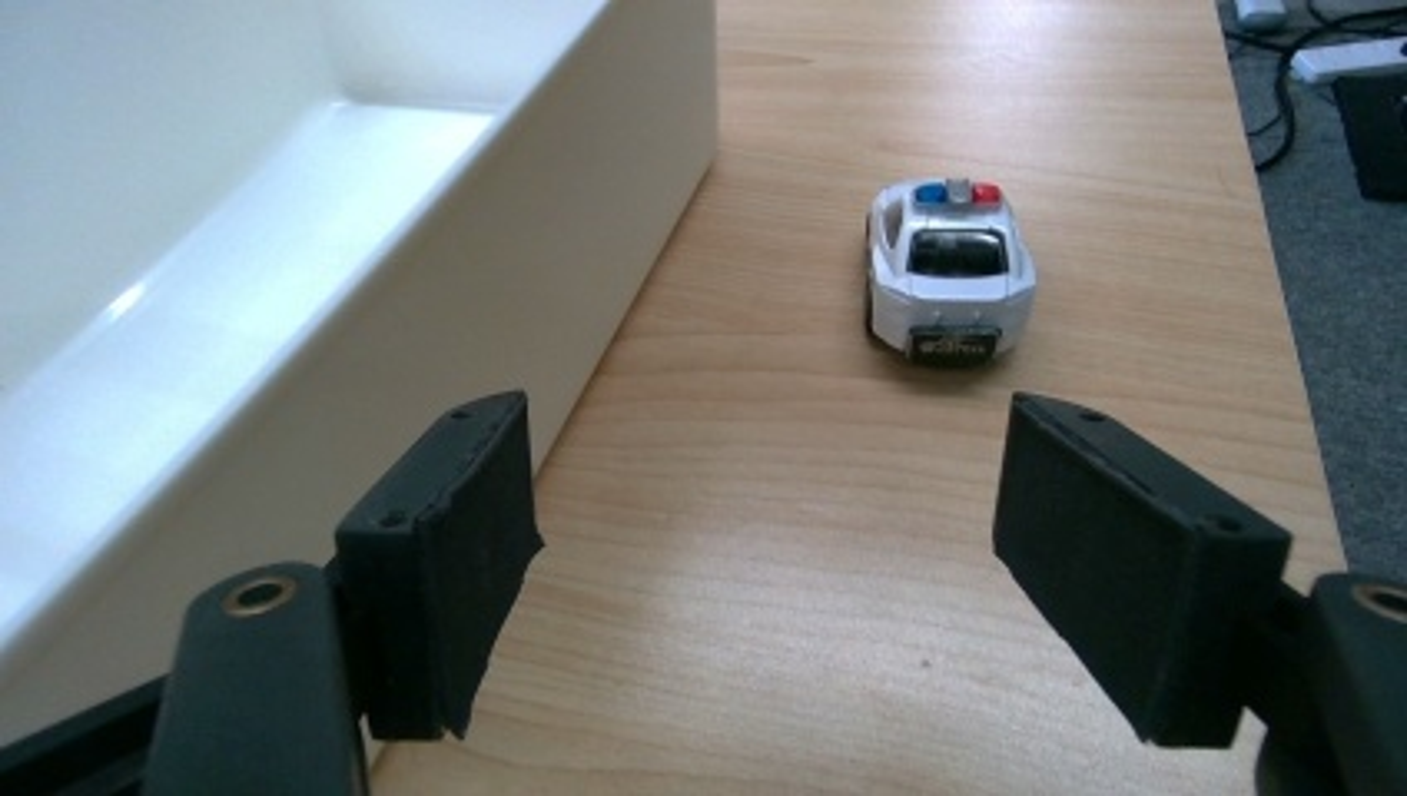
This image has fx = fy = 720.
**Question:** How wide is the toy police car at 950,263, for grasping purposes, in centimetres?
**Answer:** Around 3.9 cm, I'd say.

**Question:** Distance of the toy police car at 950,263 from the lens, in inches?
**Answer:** It's roughly 7.1 in from the lens.

